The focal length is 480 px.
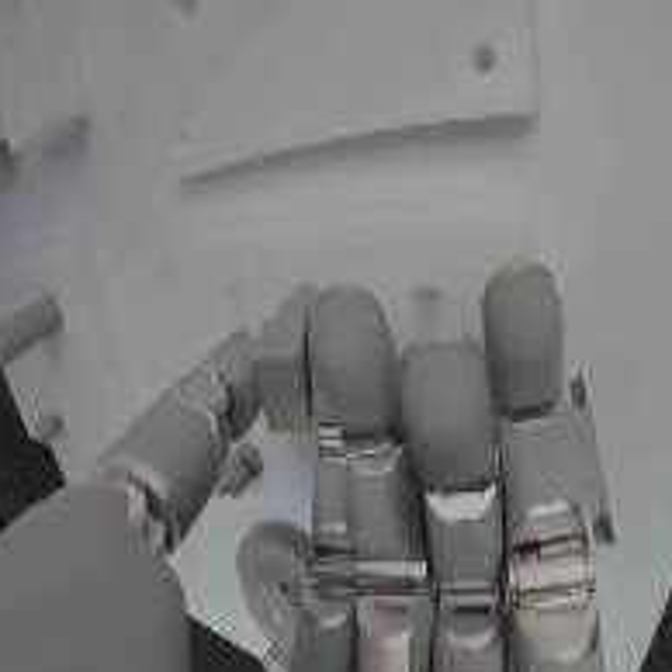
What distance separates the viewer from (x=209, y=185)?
0.495 feet

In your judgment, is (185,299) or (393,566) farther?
(185,299)

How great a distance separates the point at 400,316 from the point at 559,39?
0.067 m

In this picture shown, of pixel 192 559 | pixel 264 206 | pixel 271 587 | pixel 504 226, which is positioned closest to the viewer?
pixel 504 226

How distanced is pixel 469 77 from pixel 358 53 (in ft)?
0.086

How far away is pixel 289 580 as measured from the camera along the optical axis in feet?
0.598

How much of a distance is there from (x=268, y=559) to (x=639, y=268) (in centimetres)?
16.2

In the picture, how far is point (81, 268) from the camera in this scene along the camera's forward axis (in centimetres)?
19.0

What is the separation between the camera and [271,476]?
186 mm

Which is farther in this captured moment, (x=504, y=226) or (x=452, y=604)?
(x=504, y=226)

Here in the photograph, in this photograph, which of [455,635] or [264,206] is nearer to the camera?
[455,635]

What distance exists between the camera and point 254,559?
0.196 meters

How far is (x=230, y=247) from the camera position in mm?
147

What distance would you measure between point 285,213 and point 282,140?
0.068 ft

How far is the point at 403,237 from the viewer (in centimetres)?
11.9

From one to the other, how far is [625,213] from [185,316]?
143 millimetres

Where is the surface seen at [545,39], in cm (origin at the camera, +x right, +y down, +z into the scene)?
(4.7, -5.4, 9.6)

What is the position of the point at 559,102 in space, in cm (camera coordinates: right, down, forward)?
(5.0, -4.4, 9.9)

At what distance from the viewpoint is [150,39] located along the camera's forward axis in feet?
0.452

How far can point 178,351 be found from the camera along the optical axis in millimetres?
183

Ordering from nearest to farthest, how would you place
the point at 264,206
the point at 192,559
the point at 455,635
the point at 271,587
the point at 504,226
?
the point at 455,635
the point at 504,226
the point at 264,206
the point at 271,587
the point at 192,559

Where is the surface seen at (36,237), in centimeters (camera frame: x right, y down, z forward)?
(-15.0, -4.8, 21.3)

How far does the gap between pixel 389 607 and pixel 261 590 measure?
0.413 feet
